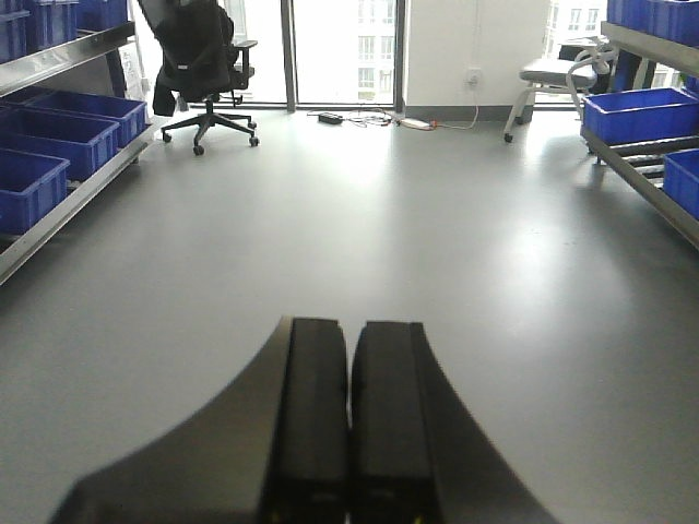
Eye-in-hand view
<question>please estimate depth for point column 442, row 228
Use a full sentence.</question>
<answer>The picture puts point column 442, row 228 at a depth of 2.4 metres.</answer>
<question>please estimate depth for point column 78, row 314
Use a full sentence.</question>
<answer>The picture puts point column 78, row 314 at a depth of 1.8 metres.</answer>
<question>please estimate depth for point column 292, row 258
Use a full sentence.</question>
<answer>The picture puts point column 292, row 258 at a depth of 2.2 metres.</answer>
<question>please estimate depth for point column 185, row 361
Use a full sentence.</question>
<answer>The picture puts point column 185, row 361 at a depth of 1.6 metres.</answer>
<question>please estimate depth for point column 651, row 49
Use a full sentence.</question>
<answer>The picture puts point column 651, row 49 at a depth of 2.2 metres.</answer>
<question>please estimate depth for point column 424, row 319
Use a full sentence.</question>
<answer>The picture puts point column 424, row 319 at a depth of 1.8 metres.</answer>
